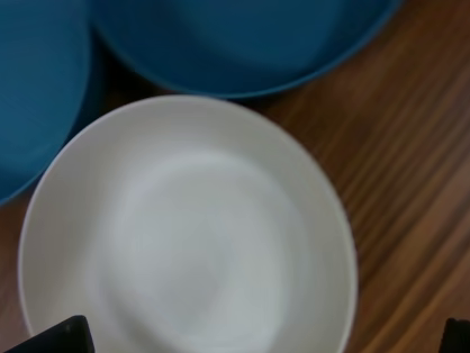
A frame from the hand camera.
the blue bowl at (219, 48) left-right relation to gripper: left
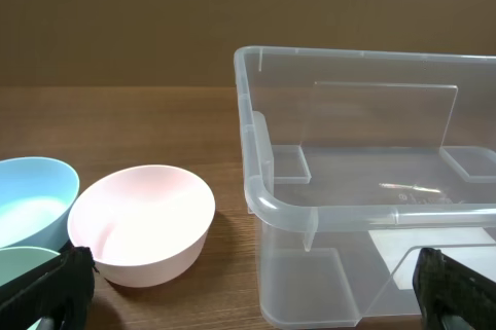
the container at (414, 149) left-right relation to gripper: right
